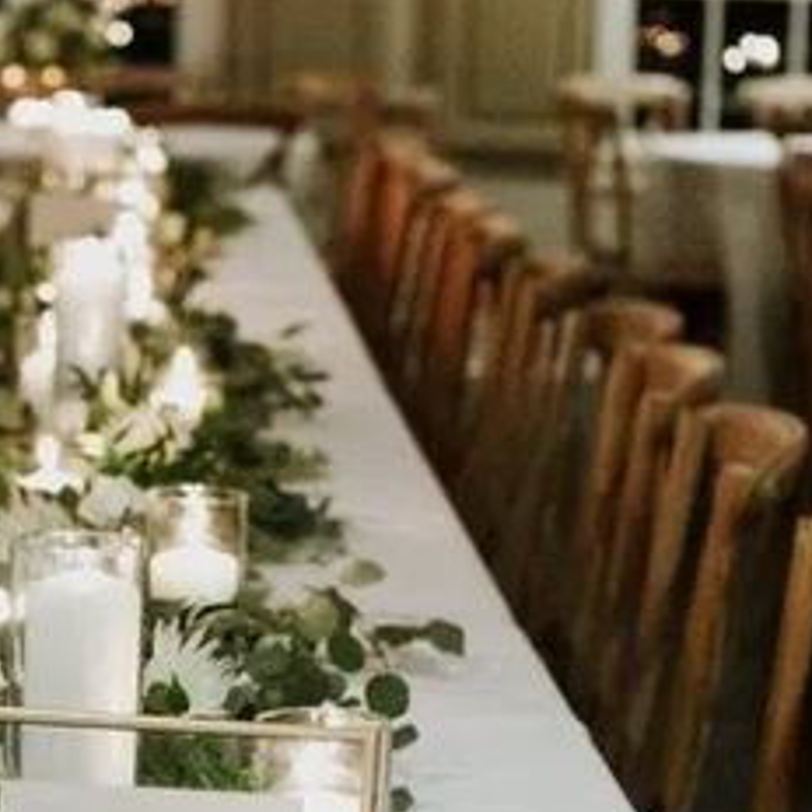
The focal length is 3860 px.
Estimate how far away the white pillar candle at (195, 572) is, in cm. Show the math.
Edges: (148, 576), (243, 576)
Actual size ≈ 8.0 cm
Size in the image = 243 - 148 = 95 px
Depth = focal length · actual size / size in the image = 3860 · 8.0 / 95 = 325.1 cm
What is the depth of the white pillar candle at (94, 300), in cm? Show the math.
Edges: (90, 235), (89, 383)
Actual size ≈ 17.4 cm
Size in the image = √((90 - 89)² + (383 - 235)²) = 148 px
Depth = focal length · actual size / size in the image = 3860 · 17.4 / 148 = 453.8 cm
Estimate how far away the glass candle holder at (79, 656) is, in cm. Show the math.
Edges: (79, 531), (79, 784)
Actual size ≈ 17.4 cm
Size in the image = 784 - 531 = 253 px
Depth = focal length · actual size / size in the image = 3860 · 17.4 / 253 = 265.5 cm
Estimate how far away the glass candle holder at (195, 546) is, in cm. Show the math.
Edges: (195, 482), (195, 610)
Actual size ≈ 10.7 cm
Size in the image = 610 - 482 = 128 px
Depth = focal length · actual size / size in the image = 3860 · 10.7 / 128 = 322.7 cm
